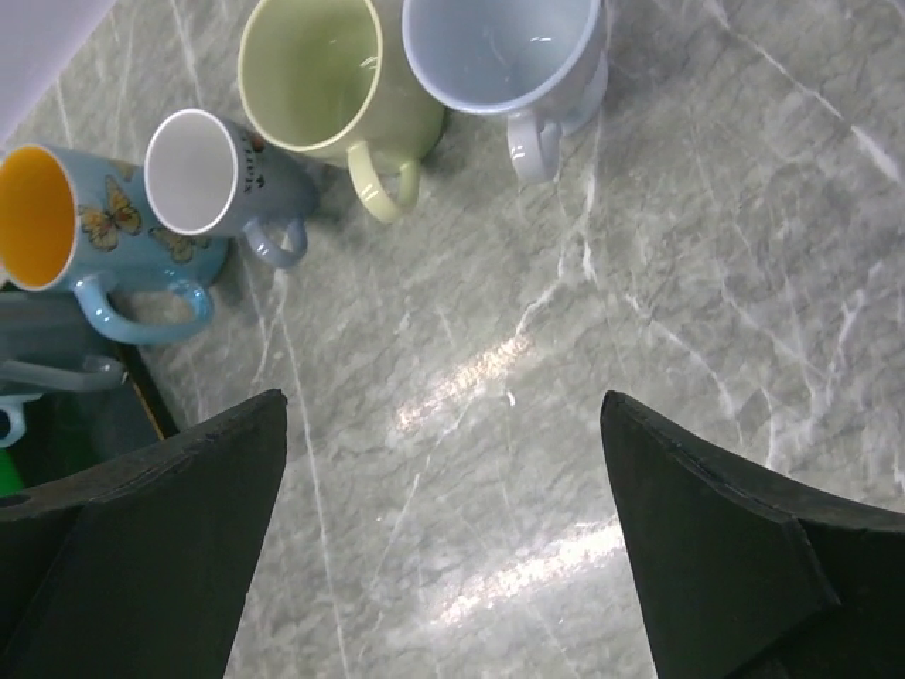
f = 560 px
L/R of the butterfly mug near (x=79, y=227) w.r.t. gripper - left
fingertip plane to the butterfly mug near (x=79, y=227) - 6 in
